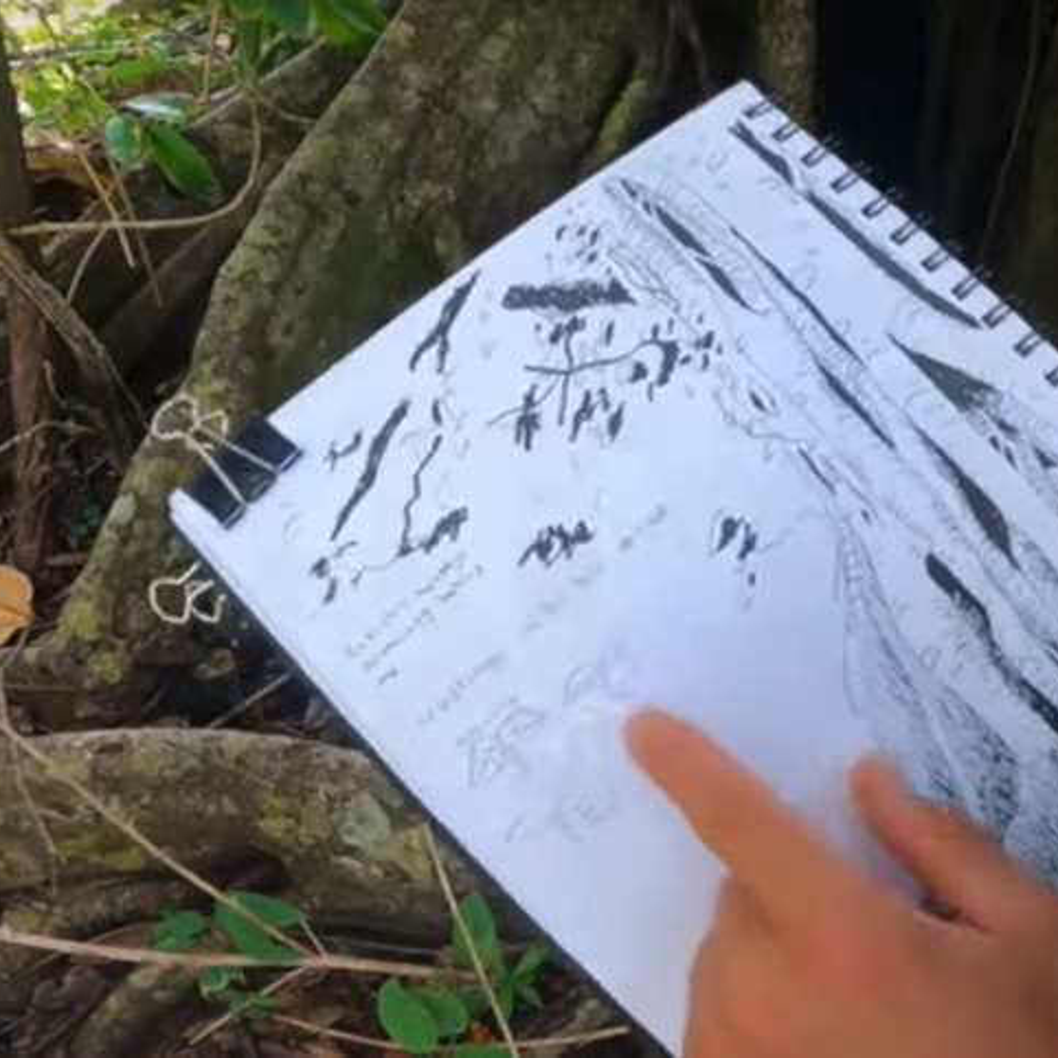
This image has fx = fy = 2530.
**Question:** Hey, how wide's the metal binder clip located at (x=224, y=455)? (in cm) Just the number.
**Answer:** 2.7

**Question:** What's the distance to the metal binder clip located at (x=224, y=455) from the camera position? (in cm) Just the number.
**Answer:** 71.4

